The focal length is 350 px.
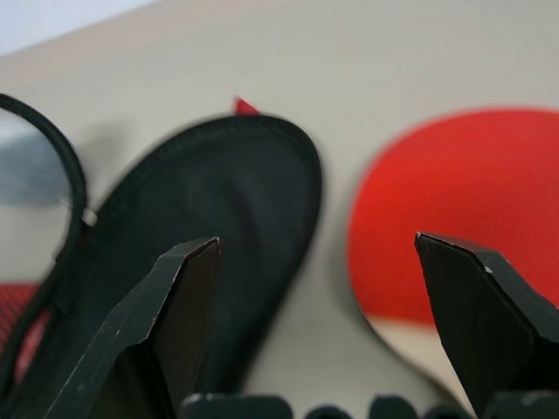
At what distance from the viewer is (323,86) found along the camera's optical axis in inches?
10.11

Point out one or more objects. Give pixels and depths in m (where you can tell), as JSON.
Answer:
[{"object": "case", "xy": [218, 218], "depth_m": 0.220}, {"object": "paddle", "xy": [437, 218]}]

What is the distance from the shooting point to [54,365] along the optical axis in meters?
0.192

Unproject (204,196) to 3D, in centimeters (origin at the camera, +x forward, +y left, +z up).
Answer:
(23.5, 4.8, 0.9)

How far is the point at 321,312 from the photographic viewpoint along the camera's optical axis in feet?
0.544

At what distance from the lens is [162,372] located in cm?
6.1

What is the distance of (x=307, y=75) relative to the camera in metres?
0.270

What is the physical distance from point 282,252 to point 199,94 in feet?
0.599

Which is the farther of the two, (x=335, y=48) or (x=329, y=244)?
(x=335, y=48)

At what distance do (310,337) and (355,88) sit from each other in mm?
174

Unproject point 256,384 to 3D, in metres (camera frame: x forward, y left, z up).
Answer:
(0.157, 0.008, -0.080)

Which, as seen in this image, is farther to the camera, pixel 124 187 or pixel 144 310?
pixel 124 187

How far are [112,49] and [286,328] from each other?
0.428 meters

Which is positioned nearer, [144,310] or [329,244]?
[144,310]

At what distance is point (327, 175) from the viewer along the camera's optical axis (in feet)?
0.686

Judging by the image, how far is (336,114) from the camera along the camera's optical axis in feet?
0.773

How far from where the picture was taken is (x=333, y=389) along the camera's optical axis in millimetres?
146

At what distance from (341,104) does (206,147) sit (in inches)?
4.07
